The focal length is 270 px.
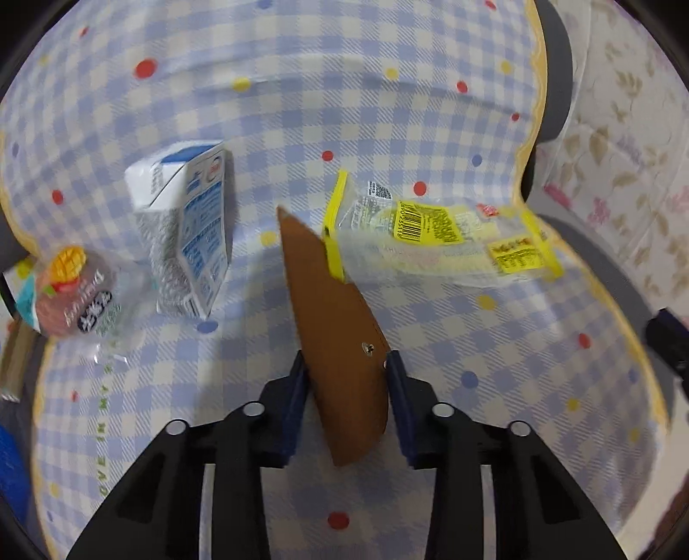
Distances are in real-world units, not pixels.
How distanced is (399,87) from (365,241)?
13.3 cm

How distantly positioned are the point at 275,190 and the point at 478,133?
20.4 cm

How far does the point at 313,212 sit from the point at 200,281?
11.6 cm

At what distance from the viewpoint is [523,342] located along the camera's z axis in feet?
0.49

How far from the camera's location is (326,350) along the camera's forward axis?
0.364 feet

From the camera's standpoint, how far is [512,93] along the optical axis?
0.565ft

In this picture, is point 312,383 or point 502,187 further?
point 502,187

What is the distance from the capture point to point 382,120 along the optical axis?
0.597 ft

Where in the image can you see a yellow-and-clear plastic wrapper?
(435, 235)

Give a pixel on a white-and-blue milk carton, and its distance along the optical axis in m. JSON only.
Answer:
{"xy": [185, 228], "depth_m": 0.126}

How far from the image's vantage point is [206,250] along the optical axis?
160 mm

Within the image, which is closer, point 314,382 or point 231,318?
point 314,382

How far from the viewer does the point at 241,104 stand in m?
0.14

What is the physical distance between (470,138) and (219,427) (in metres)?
0.29

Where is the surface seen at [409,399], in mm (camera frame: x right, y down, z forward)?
(22, 36, 84)

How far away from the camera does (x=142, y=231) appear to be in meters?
0.11

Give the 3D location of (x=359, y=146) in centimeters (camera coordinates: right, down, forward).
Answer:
(1.1, -12.1, 19.6)

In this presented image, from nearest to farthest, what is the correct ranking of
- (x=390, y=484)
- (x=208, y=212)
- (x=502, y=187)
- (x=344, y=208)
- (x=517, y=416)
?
(x=390, y=484) < (x=517, y=416) < (x=208, y=212) < (x=344, y=208) < (x=502, y=187)

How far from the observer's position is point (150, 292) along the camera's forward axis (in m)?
0.17
